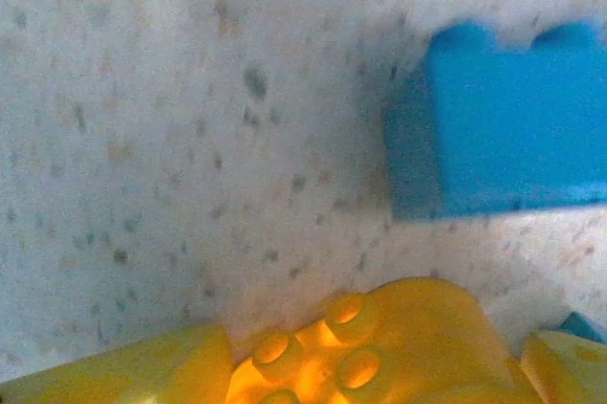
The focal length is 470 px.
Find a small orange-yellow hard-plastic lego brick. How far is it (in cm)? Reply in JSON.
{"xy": [404, 380], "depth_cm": 7.3}
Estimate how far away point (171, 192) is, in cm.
8.4
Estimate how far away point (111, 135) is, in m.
0.079
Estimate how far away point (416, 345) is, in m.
0.078
